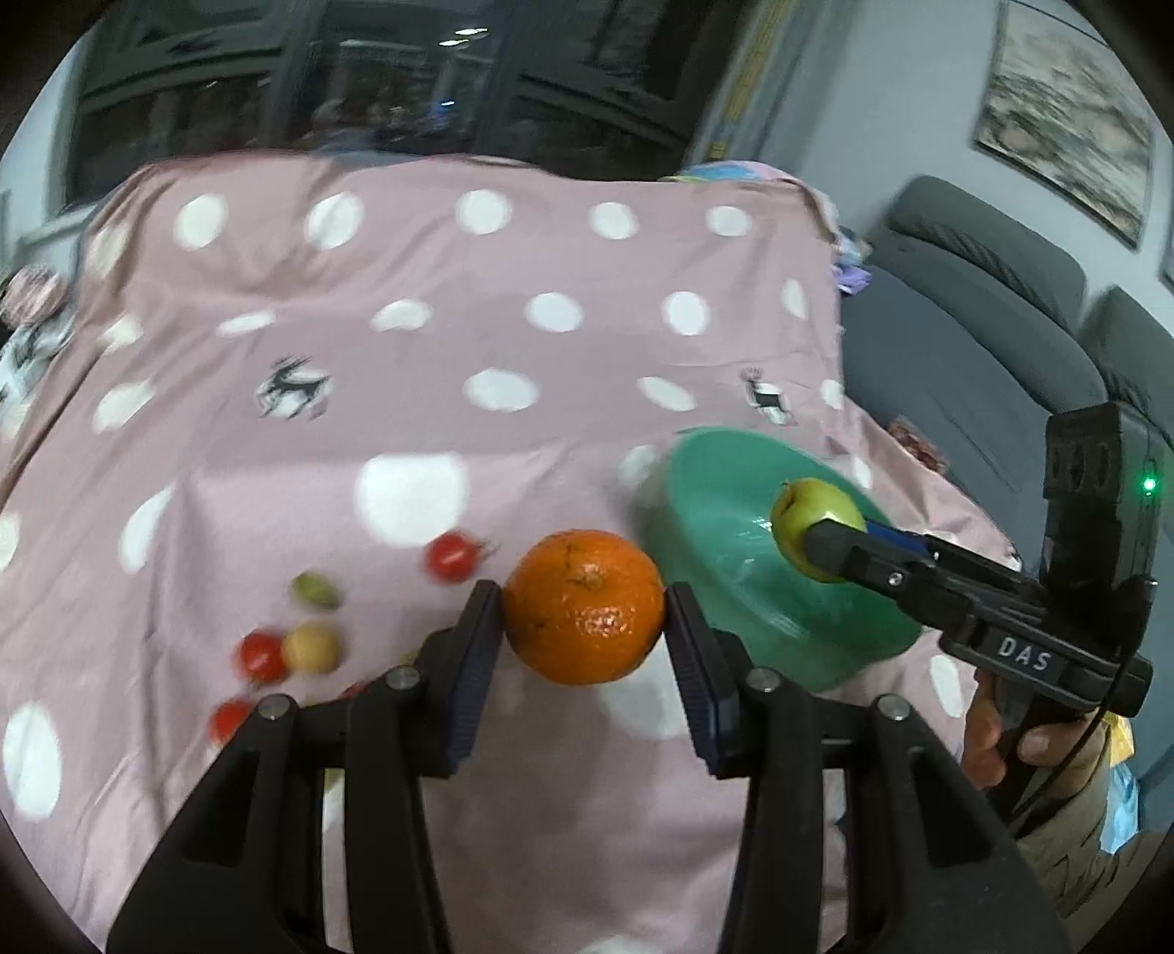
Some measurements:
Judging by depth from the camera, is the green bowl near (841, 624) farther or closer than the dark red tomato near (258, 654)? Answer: farther
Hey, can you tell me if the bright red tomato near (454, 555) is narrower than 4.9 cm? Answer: yes
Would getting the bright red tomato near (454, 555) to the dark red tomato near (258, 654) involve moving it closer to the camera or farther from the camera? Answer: closer
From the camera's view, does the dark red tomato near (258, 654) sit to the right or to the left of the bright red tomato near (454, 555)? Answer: left
